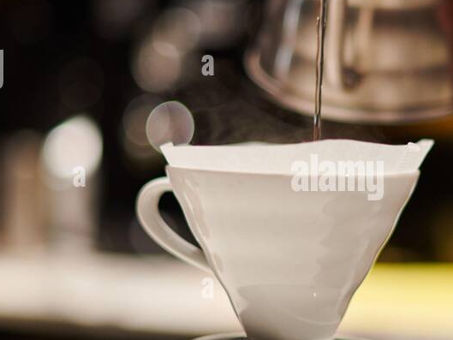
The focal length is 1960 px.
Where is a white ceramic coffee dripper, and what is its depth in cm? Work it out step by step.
Location: (284, 225)
Endpoints: (149, 235), (399, 215)
Size in pixels = sqrt((399 - 149)**2 + (235 - 215)**2) = 251 px
Real size ~ 11.5 cm
Distance from the camera = focal length * real size / size in pixels = 1960 * 11.5 / 251 = 89.8 cm
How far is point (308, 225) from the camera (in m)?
0.88
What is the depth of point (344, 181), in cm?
88.6
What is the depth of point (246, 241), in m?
0.89
